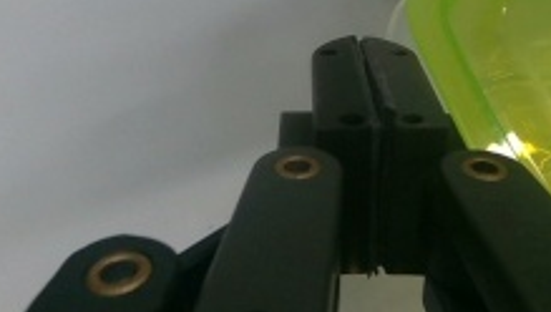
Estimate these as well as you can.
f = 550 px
Input: What's the distance from my viewpoint to the spot at column 358, row 310?
A. 136 mm
B. 77 mm
C. 240 mm
Output: A. 136 mm
Input: Guess how far the spot at column 23, row 91 is from the lens.
A. 162 mm
B. 99 mm
Output: A. 162 mm
Input: So which is further, the spot at column 454, row 300 or the spot at column 16, row 255?
A. the spot at column 16, row 255
B. the spot at column 454, row 300
Output: A. the spot at column 16, row 255
Input: distance from the spot at column 51, row 71 to the spot at column 454, row 300?
A. 74 mm
B. 135 mm
C. 246 mm
D. 450 mm
Output: B. 135 mm
Input: Need depth of the spot at column 89, row 262 from the camera.
A. 64 mm
B. 40 mm
C. 25 mm
Output: A. 64 mm
